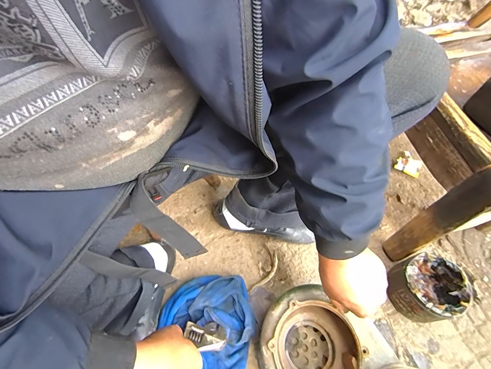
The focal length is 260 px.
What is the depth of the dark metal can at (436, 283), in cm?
55.4
